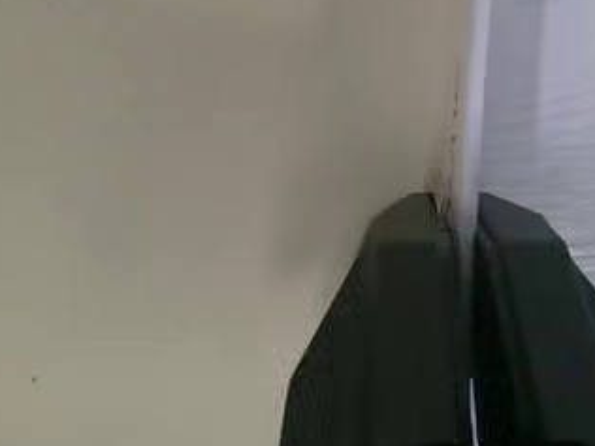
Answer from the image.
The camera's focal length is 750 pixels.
### Quick one: depth of the spot at column 388, row 343?
0.067 m

### In three-dimensional space, how far apart are the spot at column 573, row 10 and the spot at column 505, row 192?
0.029 m

### Please report the distance between the lens and the spot at column 292, row 238.
0.113 m

### Report the depth value at the spot at column 505, row 192.
0.106 m

### Which one is farther, camera-wise: the spot at column 304, row 21 or the spot at column 449, row 339?
the spot at column 304, row 21

